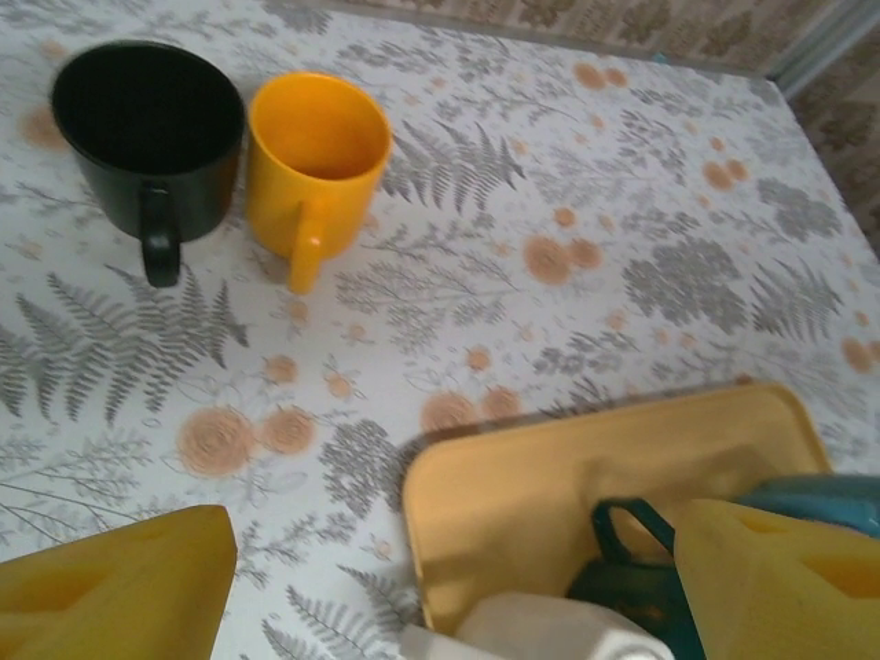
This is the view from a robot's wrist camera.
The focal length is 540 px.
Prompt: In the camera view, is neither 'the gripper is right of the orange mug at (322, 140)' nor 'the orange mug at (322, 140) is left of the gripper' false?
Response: yes

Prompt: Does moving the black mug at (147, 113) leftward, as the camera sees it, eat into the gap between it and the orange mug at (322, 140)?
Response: no

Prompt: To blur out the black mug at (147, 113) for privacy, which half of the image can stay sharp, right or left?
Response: right

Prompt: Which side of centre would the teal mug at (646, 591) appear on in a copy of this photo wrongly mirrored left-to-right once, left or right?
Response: left

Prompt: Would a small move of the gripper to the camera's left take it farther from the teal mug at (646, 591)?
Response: yes

